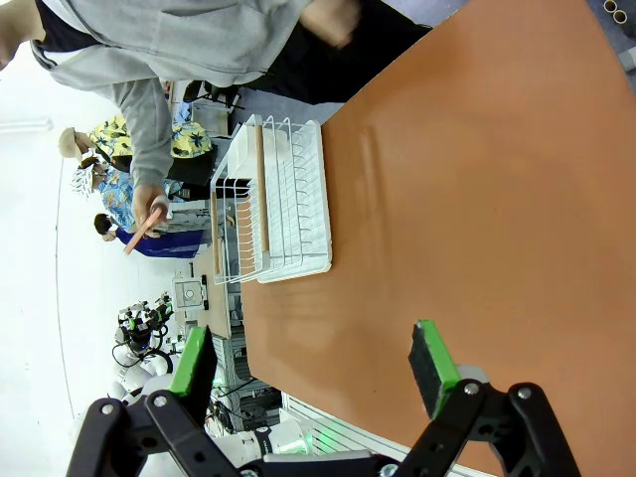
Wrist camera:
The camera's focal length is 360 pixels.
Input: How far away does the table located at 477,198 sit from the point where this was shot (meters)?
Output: 0.405 m.
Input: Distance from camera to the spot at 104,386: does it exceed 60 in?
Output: Yes.
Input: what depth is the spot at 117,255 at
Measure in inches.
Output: 118.5 in.
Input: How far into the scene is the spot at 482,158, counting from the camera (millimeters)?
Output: 394 mm.
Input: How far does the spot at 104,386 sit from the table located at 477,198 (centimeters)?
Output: 351.4 cm.
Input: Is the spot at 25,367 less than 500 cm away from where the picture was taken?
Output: Yes.
